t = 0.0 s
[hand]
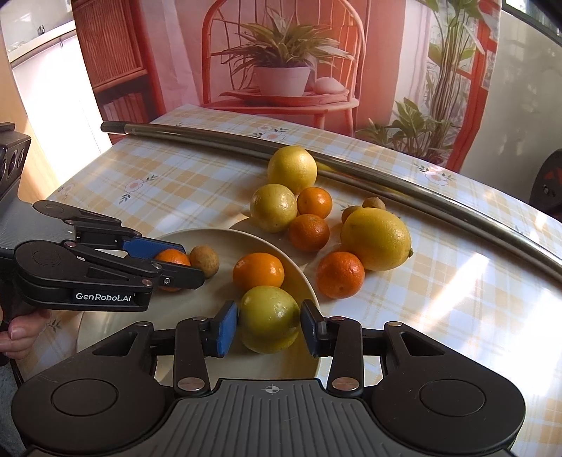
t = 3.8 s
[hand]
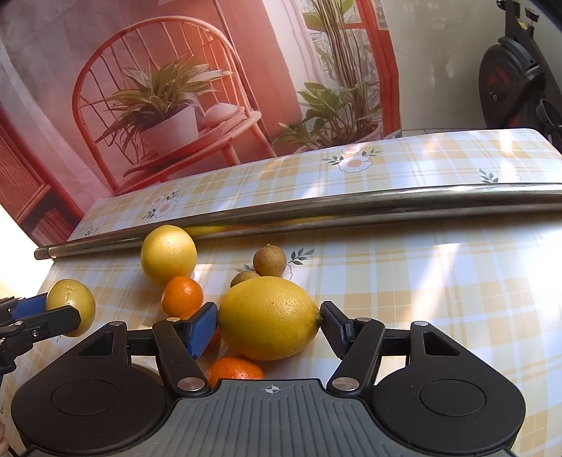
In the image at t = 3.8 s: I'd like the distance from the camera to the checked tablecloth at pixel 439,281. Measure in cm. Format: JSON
{"estimate_cm": 16.0}
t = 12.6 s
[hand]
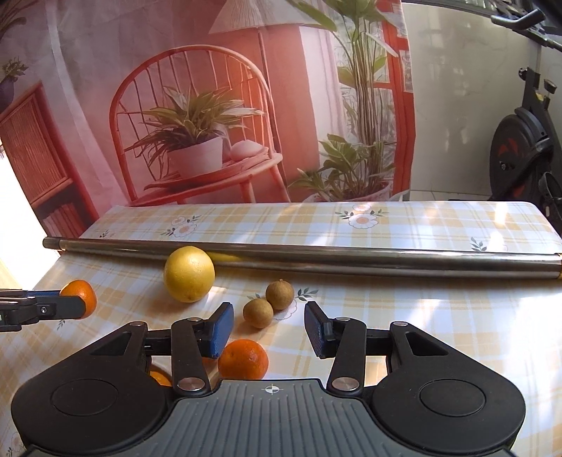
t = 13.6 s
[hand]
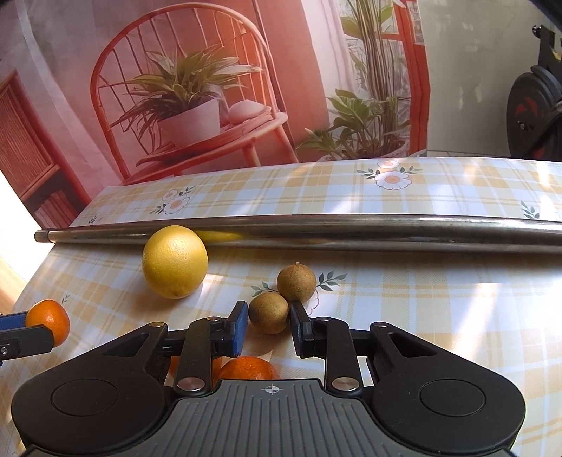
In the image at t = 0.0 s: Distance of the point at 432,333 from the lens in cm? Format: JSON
{"estimate_cm": 18.3}
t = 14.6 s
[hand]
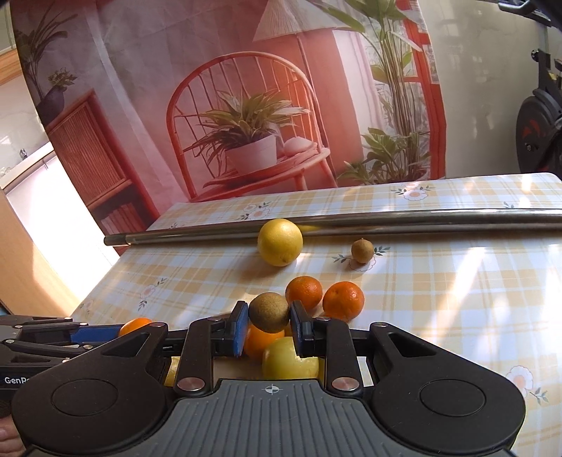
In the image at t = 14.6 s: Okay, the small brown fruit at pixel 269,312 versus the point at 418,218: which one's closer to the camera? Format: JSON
{"estimate": "small brown fruit at pixel 269,312"}
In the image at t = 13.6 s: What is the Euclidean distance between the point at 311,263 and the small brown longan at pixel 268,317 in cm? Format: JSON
{"estimate_cm": 7.6}
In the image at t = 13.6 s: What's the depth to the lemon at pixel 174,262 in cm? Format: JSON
{"estimate_cm": 18.3}
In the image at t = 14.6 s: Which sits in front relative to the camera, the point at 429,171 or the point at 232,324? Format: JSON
{"estimate": "point at 232,324"}
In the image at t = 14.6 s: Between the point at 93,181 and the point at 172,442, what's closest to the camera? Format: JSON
{"estimate": "point at 172,442"}
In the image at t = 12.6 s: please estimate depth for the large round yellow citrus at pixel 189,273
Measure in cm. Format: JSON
{"estimate_cm": 24.8}
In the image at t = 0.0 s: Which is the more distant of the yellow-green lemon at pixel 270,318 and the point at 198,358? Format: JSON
{"estimate": "yellow-green lemon at pixel 270,318"}
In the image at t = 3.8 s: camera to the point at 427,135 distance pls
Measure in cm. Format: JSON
{"estimate_cm": 27.8}
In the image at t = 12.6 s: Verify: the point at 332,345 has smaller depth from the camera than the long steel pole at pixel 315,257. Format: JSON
{"estimate": true}
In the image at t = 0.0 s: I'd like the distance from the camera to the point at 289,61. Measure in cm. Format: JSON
{"estimate_cm": 53.2}
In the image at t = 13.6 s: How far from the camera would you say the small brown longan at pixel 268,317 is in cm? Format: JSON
{"estimate_cm": 13.9}
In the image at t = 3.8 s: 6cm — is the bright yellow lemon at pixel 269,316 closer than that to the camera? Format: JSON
{"estimate": false}
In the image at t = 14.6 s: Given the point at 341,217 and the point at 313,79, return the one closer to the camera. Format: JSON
{"estimate": "point at 341,217"}
